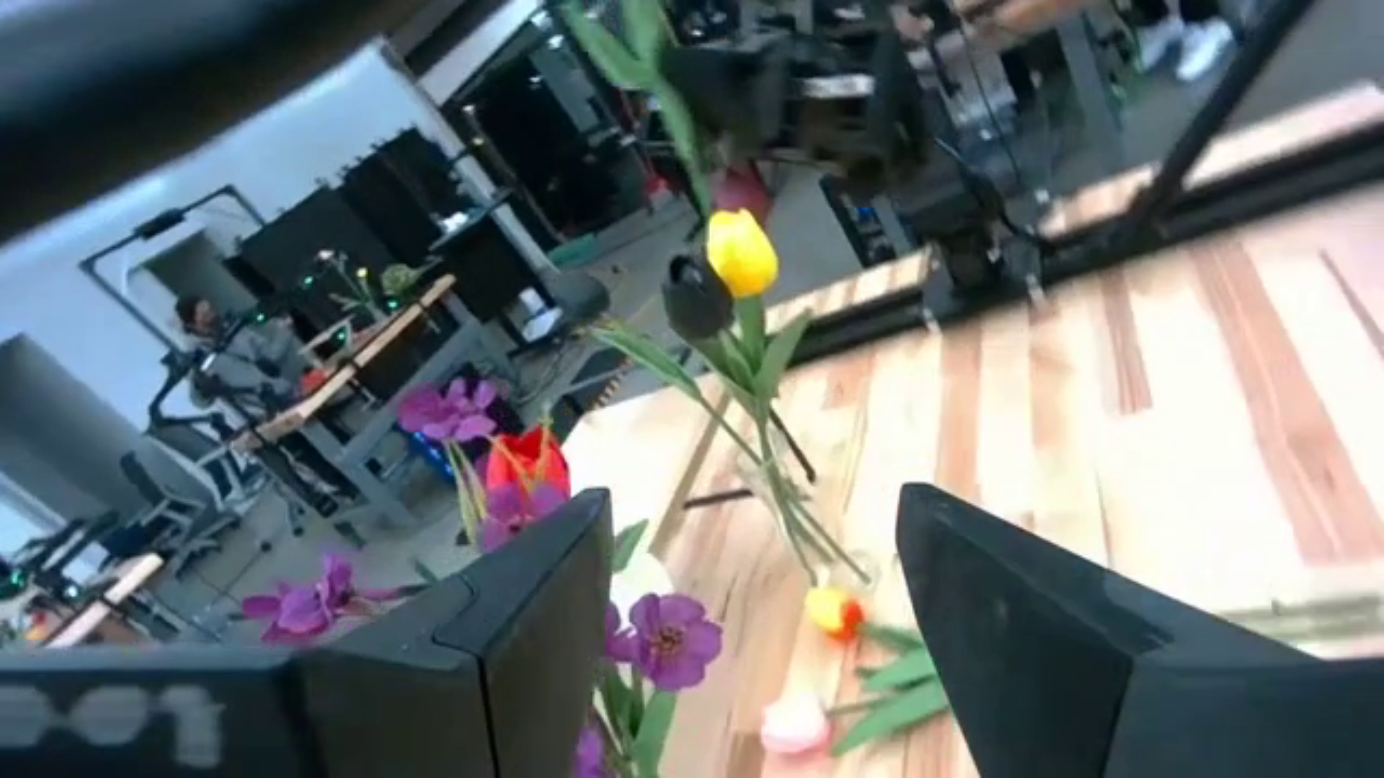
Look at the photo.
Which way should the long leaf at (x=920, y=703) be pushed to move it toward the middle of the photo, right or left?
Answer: left
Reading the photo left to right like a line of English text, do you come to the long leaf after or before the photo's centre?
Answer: after
